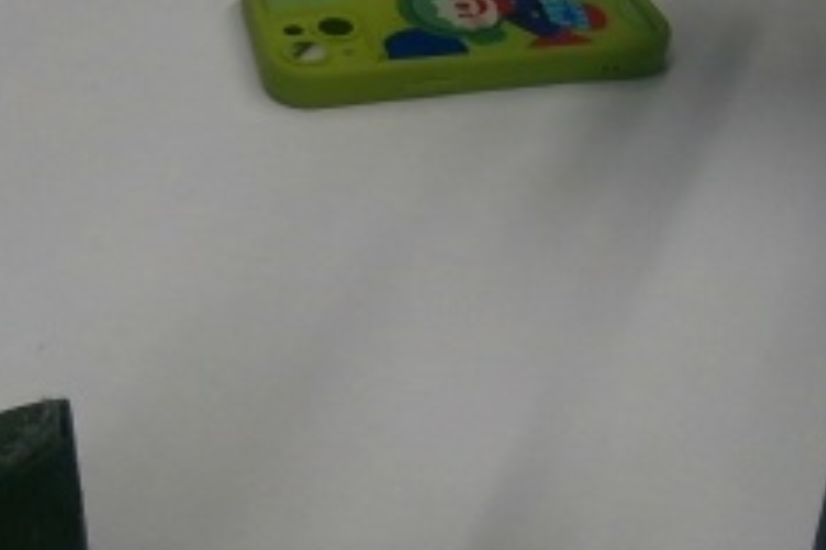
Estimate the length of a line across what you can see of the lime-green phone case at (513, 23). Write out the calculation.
True size ≈ 15.2 cm
Opposite edges: (255, 36), (660, 17)
Apparent size = √((660 - 255)² + (36 - 17)²) = 405 px
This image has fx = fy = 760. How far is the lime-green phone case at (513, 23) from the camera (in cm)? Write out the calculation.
Depth = focal length · true size / apparent size = 760 · 15.2 / 405 = 28.5 cm
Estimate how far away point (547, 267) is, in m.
0.224
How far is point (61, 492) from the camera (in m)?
0.082
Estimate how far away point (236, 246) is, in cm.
21.9
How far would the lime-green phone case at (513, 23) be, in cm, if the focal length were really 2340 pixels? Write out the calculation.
Depth = focal length · true size / apparent size = 2340 · 15.2 / 405 = 87.8 cm
